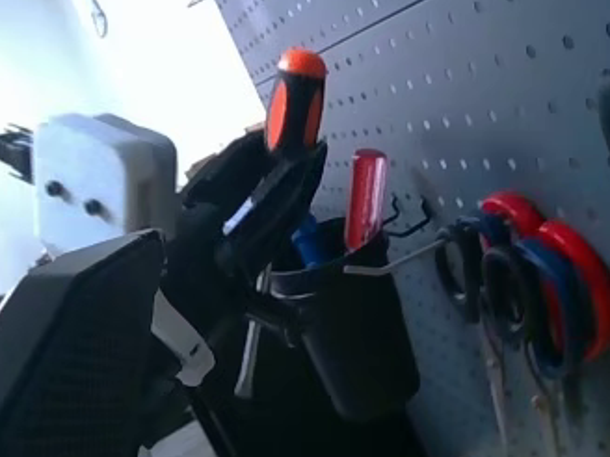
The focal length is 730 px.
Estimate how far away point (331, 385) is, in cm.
47.5
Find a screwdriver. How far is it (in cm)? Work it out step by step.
Position in the image: (296, 103)
Edges: (287, 159), (305, 51)
Size in the image = √((305 - 287)² + (159 - 51)²) = 109 px
True size ≈ 4.9 cm
Distance = focal length · true size / size in the image = 730 · 4.9 / 109 = 32.8 cm
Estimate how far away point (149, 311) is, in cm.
9.9
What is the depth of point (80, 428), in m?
0.076
